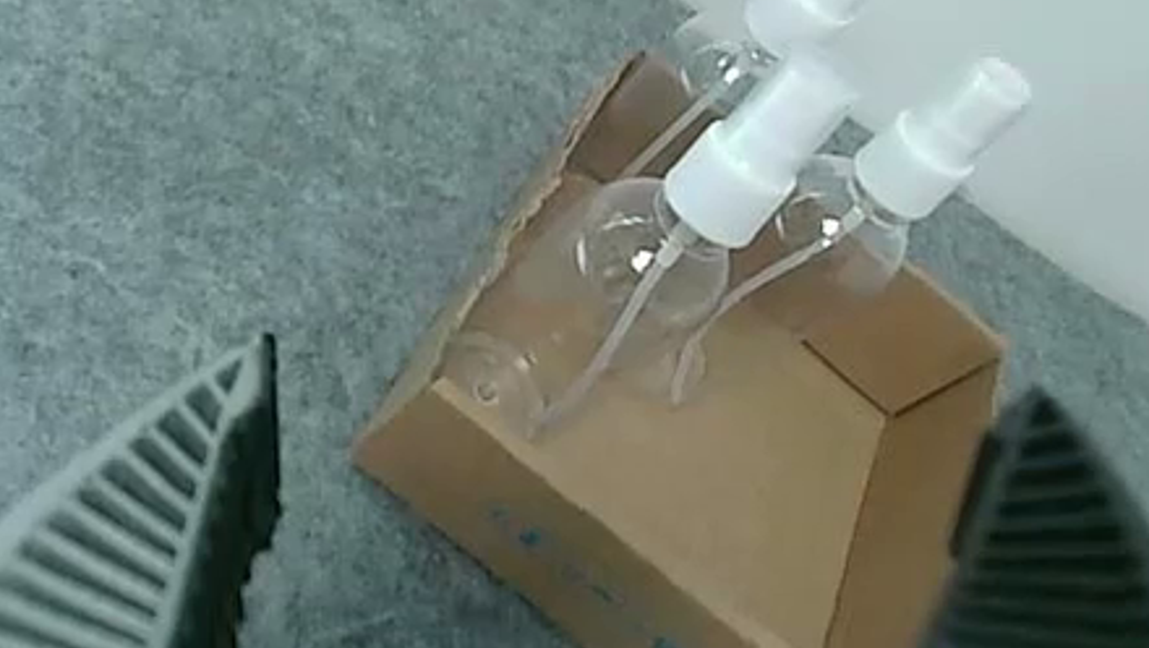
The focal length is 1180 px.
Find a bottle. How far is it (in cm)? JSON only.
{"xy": [609, 293], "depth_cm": 29.8}
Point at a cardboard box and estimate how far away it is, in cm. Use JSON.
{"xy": [742, 544], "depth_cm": 37.7}
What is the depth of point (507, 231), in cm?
34.7
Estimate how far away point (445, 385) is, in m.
0.292
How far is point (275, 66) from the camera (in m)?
0.389
